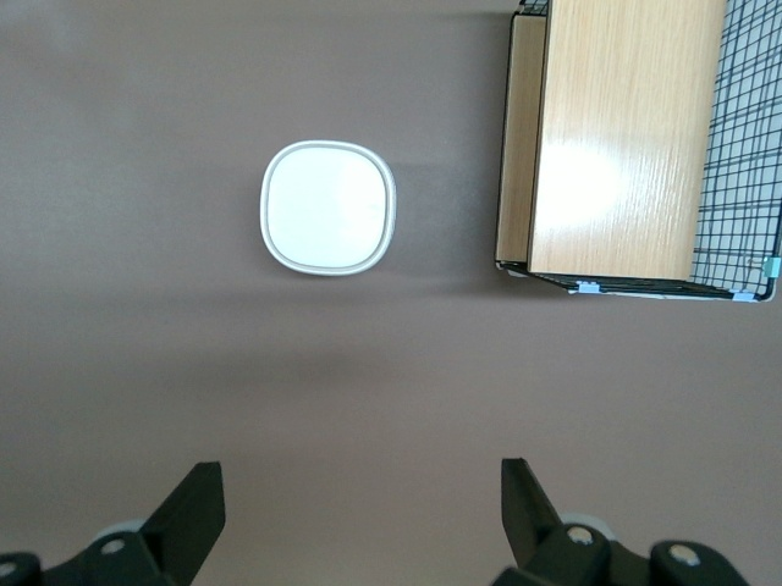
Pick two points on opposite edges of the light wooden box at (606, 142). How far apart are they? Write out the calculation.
Physical span ≈ 26.0 cm
Opposite edges: (504, 137), (758, 150)
Apparent span = √((758 - 504)² + (150 - 137)²) = 254 px
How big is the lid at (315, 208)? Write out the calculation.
Physical span ≈ 13.1 cm
Opposite edges: (260, 208), (395, 208)
Apparent span = 395 - 260 = 135 px
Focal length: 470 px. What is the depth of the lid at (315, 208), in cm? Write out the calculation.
Depth = focal length × physical span / apparent span = 470 × 13.1 / 135 = 45.6 cm
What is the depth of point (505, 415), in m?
0.629
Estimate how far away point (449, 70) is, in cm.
57.1
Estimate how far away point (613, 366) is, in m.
0.622
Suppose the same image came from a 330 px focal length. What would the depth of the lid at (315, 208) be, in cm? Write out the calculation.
Depth = focal length × physical span / apparent span = 330 × 13.1 / 135 = 32.0 cm
